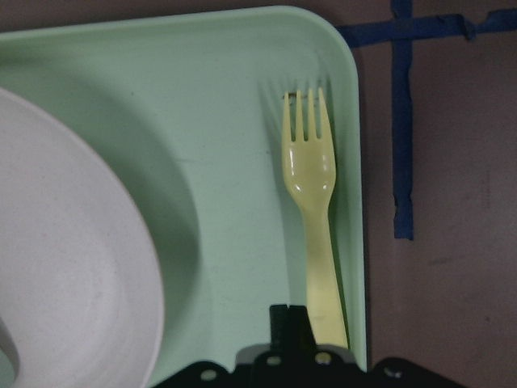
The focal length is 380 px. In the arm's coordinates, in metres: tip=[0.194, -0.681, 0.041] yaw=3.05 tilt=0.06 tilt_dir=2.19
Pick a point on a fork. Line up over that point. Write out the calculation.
Fork: at (308, 159)
Spot straight below the gripper: (280, 292)
Gap right in the picture ≈ 0.013 m
Gap up in the picture ≈ 0.071 m
Picture right, in the arm's axes = (cos(yaw), sin(yaw)) = (cos(3.05), sin(3.05)) = (-0.996, 0.091)
Picture up, in the arm's axes = (-sin(yaw), cos(yaw)) = (-0.091, -0.996)
Move = gap right · picture right + gap up · picture up = 0.013 · (-0.996, 0.091) + 0.071 · (-0.091, -0.996) = (-0.019, -0.070) m
New position = tip + move = (0.194, -0.681) + (-0.019, -0.070) = (0.175, -0.751) m
Length of the move = √((-0.019)² + (-0.070)²) = 0.073 m
Lined up to begin with (within 0.02 m)? 0.073 ≥ 0.02, so no
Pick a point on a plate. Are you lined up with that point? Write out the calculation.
Plate: at (81, 294)
Spot straight below the gripper: (280, 292)
Gap right in the picture ≈ -0.103 m
Gap up in the picture ≈ 0.005 m
Picture right, in the arm's axes = (cos(yaw), sin(yaw)) = (cos(3.05), sin(3.05)) = (-0.996, 0.091)
Picture up, in the arm's axes = (-sin(yaw), cos(yaw)) = (-0.091, -0.996)
Move = gap right · picture right + gap up · picture up = -0.103 · (-0.996, 0.091) + 0.005 · (-0.091, -0.996) = (0.102, -0.014) m
New position = tip + move = (0.194, -0.681) + (0.102, -0.014) = (0.296, -0.695) m
Length of the move = √(0.102² + (-0.014)²) = 0.103 m
Lined up (within 0.02 m)? 0.103 ≥ 0.02, so no
